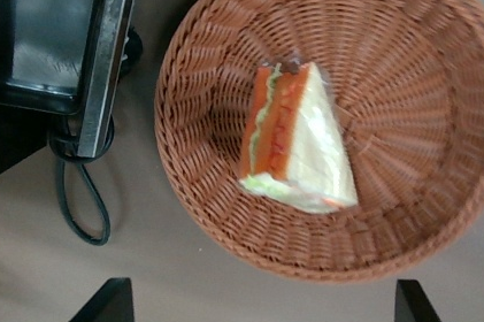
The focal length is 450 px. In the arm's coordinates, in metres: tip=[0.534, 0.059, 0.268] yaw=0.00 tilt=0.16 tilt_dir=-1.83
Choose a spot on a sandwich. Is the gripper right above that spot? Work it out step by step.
Sandwich: pixel (293, 162)
Going straight down, the gripper lands at: (289, 156)
Error right in the picture ≈ 0.003 m
Error up in the picture ≈ -0.005 m
Picture right, in the arm's axes = (cos(yaw), sin(yaw)) = (cos(0.00), sin(0.00)) = (1.000, 0.000)
Picture up, in the arm's axes = (-sin(yaw), cos(yaw)) = (0.000, 1.000)
Move = error right × picture right + error up × picture up = 0.003 × (1.000, 0.000) + (-0.005) × (0.000, 1.000) = (0.003, -0.005) m
New position = tip + move = (0.534, 0.059) + (0.003, -0.005) = (0.537, 0.054) m
Distance to move = √(0.003² + (-0.005)²) = 0.006 m
Lined up (within 0.02 m)? 0.006 < 0.02, so yes
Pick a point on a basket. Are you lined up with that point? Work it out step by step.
Basket: pixel (410, 53)
Going straight down, the gripper lands at: (289, 156)
Error right in the picture ≈ 0.097 m
Error up in the picture ≈ 0.054 m
Picture right, in the arm's axes = (cos(yaw), sin(yaw)) = (cos(0.00), sin(0.00)) = (1.000, 0.000)
Picture up, in the arm's axes = (-sin(yaw), cos(yaw)) = (0.000, 1.000)
Move = error right × picture right + error up × picture up = 0.097 × (1.000, 0.000) + 0.054 × (0.000, 1.000) = (0.097, 0.054) m
New position = tip + move = (0.534, 0.059) + (0.097, 0.054) = (0.631, 0.113) m
Distance to move = √(0.097² + 0.054²) = 0.111 m
Lined up (within 0.02 m)? 0.111 ≥ 0.02, so no
